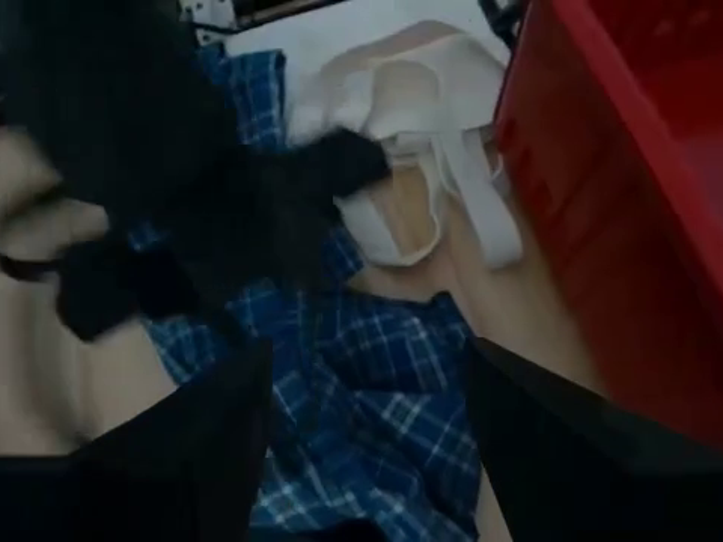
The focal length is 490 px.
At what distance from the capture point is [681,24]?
1.452 feet

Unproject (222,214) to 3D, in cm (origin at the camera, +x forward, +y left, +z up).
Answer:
(18.8, 5.5, 2.2)

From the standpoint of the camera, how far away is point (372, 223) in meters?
0.495

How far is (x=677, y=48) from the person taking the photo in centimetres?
47.0

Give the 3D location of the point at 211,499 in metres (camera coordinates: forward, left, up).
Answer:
(0.066, 0.021, -0.032)

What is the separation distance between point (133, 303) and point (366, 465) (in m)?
0.198

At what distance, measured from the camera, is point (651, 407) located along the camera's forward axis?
35.2 centimetres

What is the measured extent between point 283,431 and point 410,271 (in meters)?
0.213

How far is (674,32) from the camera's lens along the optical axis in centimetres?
44.8

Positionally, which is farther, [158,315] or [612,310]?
[612,310]

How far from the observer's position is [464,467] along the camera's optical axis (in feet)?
1.232

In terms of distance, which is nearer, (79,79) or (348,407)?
(79,79)

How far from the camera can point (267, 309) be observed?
1.254ft

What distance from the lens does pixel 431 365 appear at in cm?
40.0

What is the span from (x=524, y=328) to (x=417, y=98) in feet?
0.833

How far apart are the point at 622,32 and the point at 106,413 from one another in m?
0.580

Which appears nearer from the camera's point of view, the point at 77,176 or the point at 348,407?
the point at 77,176

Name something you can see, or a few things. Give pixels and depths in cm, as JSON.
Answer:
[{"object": "red bin", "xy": [683, 226], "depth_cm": 24.1}]
